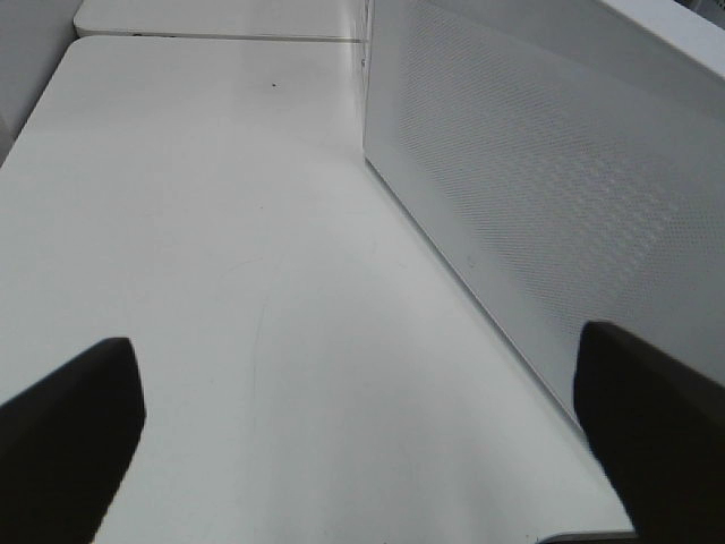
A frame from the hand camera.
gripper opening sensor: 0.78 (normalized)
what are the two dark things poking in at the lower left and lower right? gripper fingers
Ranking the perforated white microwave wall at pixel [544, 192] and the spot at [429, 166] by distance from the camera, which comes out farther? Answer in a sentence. I think the spot at [429, 166].
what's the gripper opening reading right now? 0.78 normalized
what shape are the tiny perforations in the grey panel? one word round
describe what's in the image A wrist camera view with two black gripper fingers over a bare, smooth white surface, next to a grey panel with a fine dotted pattern on the right.
